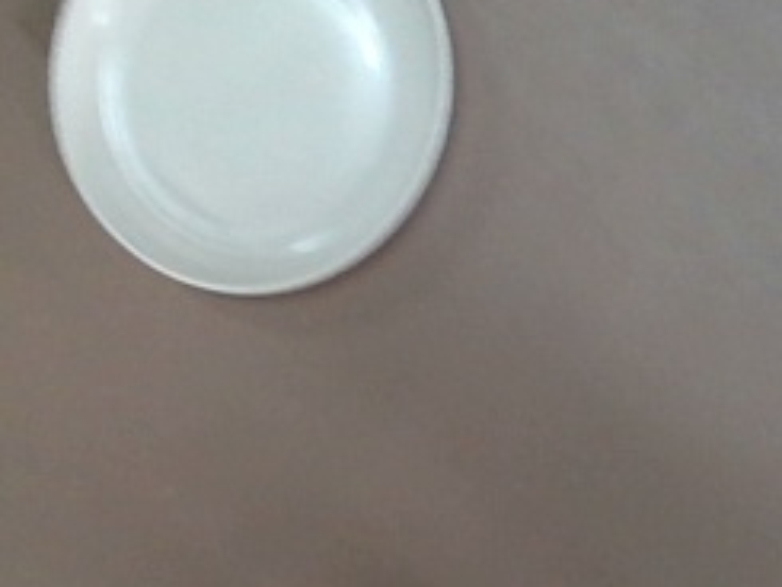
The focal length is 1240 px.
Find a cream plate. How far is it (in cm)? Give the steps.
Location: (253, 68)
Opposite edges: (52, 79), (451, 79)
Apparent size = 451 − 52 = 399 px
Physical size ≈ 20.1 cm
Distance from the camera = focal length × physical size / apparent size = 1240 × 20.1 / 399 = 62.5 cm
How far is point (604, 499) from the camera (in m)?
0.592
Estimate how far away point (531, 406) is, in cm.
59.5
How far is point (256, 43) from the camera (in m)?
0.603
